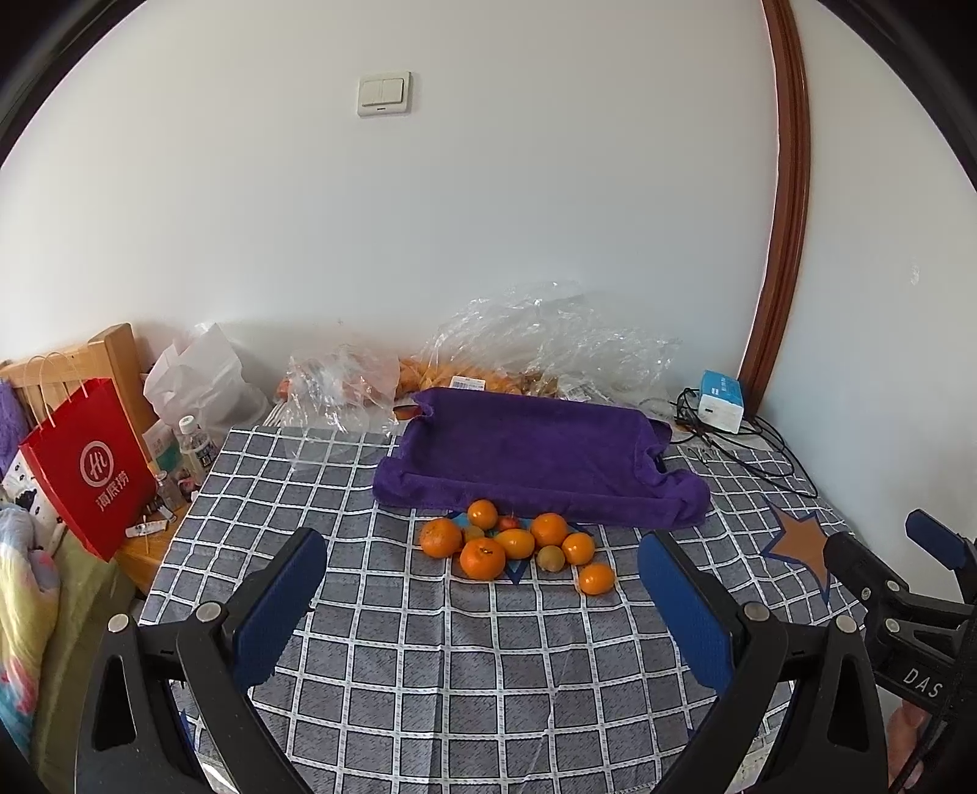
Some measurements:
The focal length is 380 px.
Input: The purple towel seen at (x=534, y=456) is fixed in place. Closer to the camera or farther from it: which way does the small orange seen at (x=483, y=558) have to go to reach it?
[A] farther
[B] closer
Output: A
Input: For grasp planning: is the width of the small orange seen at (x=483, y=558) less than 0.019 m?
[A] Yes
[B] No
Output: B
Input: Compared with the purple towel seen at (x=534, y=456), is the grey checked cloth seen at (x=422, y=679) farther from the camera or closer to it?
[A] farther
[B] closer
Output: B
Input: Relative to the photo, should the small orange seen at (x=483, y=558) be pushed down or up so it arrives at the grey checked cloth seen at (x=422, y=679)?
[A] up
[B] down
Output: B
Input: relative to the purple towel seen at (x=534, y=456), is the grey checked cloth seen at (x=422, y=679) down or up in the photo
[A] up
[B] down
Output: B
